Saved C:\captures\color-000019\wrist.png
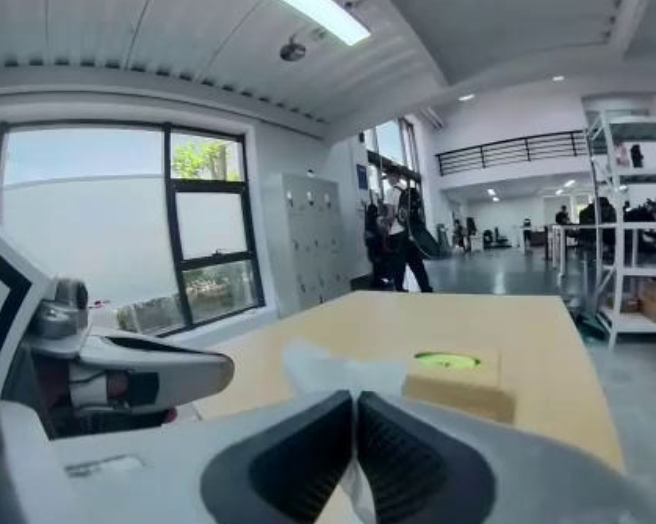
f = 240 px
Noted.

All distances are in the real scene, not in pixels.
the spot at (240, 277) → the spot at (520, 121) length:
18.2 feet
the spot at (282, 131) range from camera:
9.7 feet
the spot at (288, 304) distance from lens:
8.4 feet
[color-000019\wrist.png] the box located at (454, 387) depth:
0.9 feet
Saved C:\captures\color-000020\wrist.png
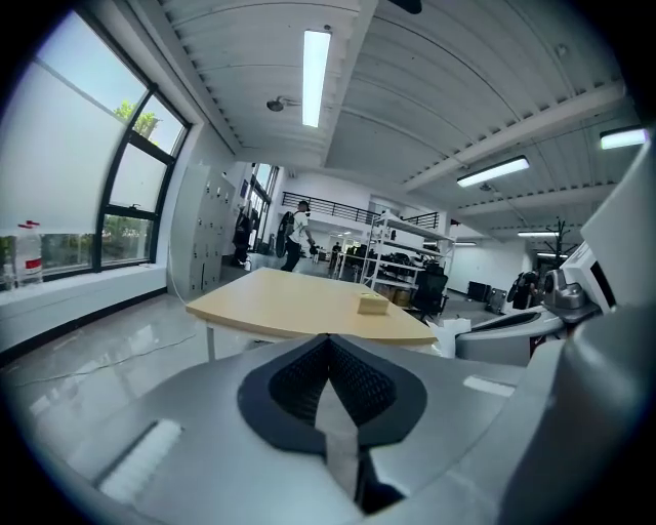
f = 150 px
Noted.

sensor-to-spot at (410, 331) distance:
1.9 feet
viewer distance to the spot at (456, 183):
8.0 feet
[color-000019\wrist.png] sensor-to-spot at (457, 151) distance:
14.3 feet
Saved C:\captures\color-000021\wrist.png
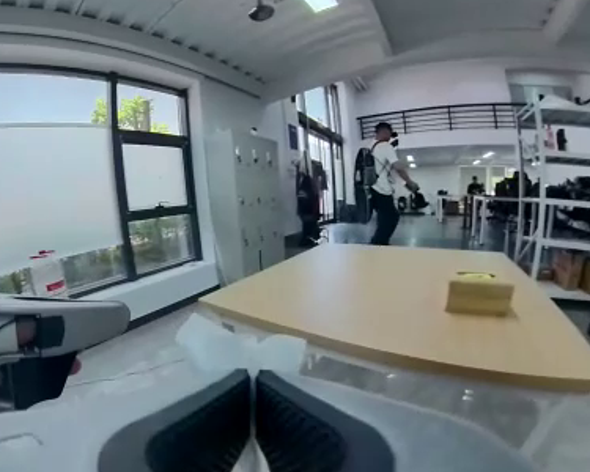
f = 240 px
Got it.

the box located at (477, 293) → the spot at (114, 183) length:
8.8 feet
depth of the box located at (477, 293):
1.6 feet
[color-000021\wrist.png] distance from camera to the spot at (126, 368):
4.3 feet
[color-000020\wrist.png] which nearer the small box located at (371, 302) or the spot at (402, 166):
the small box located at (371, 302)
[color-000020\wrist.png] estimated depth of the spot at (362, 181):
10.2 feet
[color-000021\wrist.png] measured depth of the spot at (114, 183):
6.3 feet
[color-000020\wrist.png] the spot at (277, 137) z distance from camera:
7.7 feet
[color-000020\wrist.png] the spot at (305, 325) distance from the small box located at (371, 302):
1.1 feet
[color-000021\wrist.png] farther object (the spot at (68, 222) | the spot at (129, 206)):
the spot at (129, 206)
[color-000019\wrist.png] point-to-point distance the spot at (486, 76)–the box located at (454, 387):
10.1 feet
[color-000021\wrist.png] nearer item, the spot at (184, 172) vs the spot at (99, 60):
the spot at (99, 60)
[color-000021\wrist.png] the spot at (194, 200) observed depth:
9.1 feet
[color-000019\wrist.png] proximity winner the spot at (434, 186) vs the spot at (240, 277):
the spot at (240, 277)
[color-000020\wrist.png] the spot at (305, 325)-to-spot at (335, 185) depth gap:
14.4 feet
